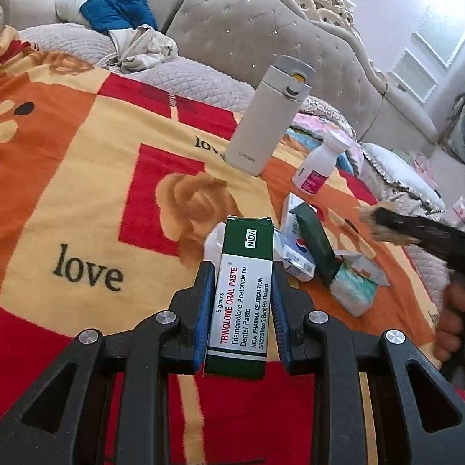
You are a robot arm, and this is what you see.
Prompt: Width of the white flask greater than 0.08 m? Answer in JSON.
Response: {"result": false}

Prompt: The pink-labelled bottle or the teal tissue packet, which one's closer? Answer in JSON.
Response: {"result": "teal tissue packet"}

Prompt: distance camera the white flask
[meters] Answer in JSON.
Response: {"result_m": 0.320}

